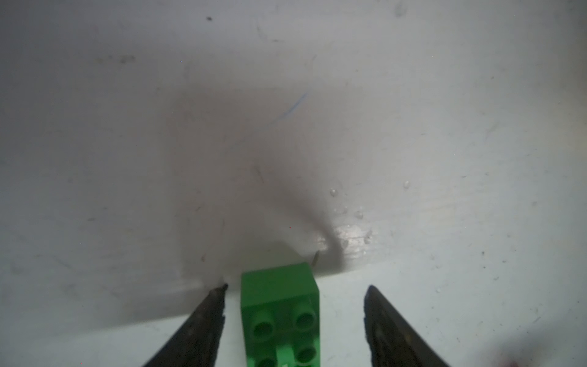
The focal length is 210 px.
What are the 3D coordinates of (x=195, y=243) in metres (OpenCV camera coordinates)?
(-0.039, 0.024, 0.083)

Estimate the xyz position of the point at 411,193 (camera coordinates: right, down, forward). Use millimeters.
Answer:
(55, 6, 95)

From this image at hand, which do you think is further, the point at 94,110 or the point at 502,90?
the point at 502,90

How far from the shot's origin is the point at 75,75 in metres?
0.062

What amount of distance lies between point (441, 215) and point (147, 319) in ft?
0.463

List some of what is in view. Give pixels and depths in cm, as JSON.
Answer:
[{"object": "glossy green studded brick", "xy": [279, 305], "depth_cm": 7.6}]

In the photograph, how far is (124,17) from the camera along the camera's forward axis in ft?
0.199

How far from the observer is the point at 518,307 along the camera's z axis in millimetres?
134

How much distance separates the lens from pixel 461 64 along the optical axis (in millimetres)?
83

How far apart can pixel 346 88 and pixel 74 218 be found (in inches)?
4.20

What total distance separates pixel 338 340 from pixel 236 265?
0.072 meters

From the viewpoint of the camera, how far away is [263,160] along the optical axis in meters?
0.079

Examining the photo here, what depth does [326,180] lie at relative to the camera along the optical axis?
8.6 centimetres

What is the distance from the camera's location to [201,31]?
0.065m

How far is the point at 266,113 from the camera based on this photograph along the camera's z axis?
7.5cm

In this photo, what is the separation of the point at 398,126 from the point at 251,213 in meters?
0.069
